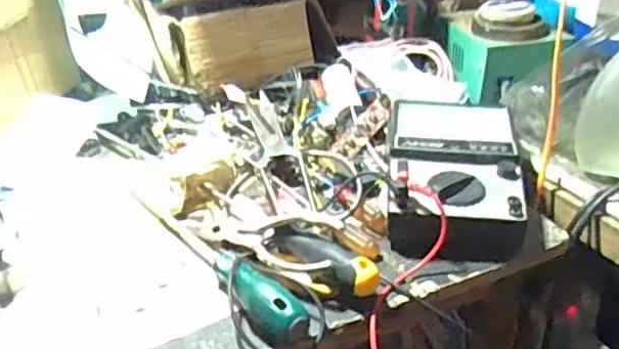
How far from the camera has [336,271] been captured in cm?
46.5

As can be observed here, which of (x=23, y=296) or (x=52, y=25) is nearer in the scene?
(x=23, y=296)

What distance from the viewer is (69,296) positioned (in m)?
0.488

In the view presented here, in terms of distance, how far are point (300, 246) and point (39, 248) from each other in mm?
220

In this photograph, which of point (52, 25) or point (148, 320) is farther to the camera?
point (52, 25)

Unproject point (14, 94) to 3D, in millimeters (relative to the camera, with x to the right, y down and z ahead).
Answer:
(-296, -80, 676)

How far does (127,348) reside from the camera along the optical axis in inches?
17.40

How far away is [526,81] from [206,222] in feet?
1.165

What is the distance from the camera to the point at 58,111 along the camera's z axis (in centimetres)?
69.6

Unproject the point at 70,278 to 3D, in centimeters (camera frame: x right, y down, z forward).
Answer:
(-18.4, 8.1, 51.0)

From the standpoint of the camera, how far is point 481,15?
697 millimetres

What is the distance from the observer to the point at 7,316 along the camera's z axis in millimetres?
474

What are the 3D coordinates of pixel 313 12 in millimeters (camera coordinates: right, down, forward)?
(5, -180, 745)

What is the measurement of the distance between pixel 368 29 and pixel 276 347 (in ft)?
1.402

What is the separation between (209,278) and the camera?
49.5cm

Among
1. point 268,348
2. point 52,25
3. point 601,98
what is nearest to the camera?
point 268,348

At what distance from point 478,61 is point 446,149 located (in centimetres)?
17.7

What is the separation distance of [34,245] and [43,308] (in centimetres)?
8.7

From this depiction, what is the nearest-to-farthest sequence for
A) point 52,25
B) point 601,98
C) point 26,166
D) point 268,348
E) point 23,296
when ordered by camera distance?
point 268,348, point 23,296, point 601,98, point 26,166, point 52,25

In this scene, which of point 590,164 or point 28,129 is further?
point 28,129

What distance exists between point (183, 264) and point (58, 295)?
9.3 cm

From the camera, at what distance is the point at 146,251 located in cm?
54.2

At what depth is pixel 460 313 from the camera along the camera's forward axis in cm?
56.5
